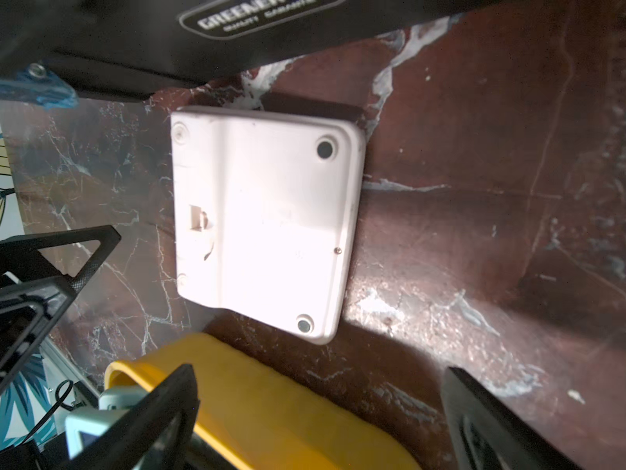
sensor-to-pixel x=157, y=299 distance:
27.5 cm.
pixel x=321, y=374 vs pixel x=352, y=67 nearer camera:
Pixel x=352, y=67.
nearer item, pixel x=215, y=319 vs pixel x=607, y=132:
Pixel x=607, y=132.
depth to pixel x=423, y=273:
12.9 cm.
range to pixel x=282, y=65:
14.8 cm.
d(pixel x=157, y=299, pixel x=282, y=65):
24.3 cm.
